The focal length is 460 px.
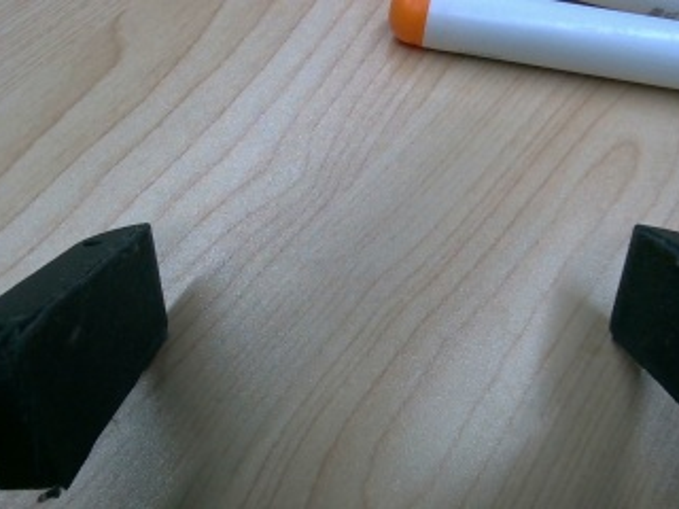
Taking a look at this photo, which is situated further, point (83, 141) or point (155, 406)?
point (83, 141)

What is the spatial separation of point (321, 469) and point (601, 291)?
0.068 m

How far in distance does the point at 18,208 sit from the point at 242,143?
53 mm

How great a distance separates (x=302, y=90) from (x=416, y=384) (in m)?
0.077

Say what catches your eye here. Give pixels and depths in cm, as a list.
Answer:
- orange-capped marker (593,49): 11.0 cm

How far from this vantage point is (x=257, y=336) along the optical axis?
95 mm

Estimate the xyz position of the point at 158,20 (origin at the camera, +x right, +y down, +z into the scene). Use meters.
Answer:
(-0.050, -0.065, 0.128)

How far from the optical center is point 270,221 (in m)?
0.104

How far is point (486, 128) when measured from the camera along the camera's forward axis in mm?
113

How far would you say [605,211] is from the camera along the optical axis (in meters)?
0.103

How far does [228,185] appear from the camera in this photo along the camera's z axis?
108 mm

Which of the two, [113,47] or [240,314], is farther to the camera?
[113,47]

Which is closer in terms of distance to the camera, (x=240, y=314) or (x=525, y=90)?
(x=240, y=314)

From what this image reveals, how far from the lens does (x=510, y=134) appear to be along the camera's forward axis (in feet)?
0.367

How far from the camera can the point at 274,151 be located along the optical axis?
111mm

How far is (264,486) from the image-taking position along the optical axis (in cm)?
8.4

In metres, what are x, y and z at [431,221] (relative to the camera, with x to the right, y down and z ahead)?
(0.021, -0.007, 0.103)

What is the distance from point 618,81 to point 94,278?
0.129 metres
